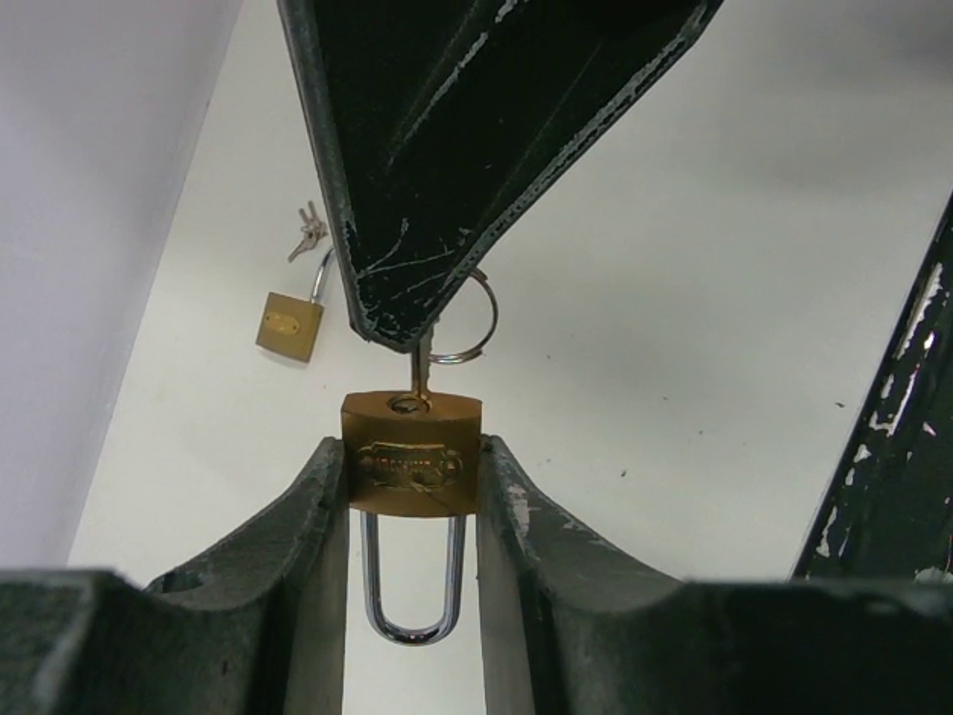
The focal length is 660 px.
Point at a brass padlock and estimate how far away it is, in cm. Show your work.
Position in the image: (412, 429)
Opposite edges: (342, 425), (481, 425)
Size in the image = 481 - 342 = 139 px
True size ≈ 2.9 cm
Depth = focal length * true size / size in the image = 660 * 2.9 / 139 = 13.8 cm
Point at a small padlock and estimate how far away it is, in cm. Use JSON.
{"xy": [292, 315], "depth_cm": 57.9}
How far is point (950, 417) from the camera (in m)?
0.293
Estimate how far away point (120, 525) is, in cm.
73.3
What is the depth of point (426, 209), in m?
0.113
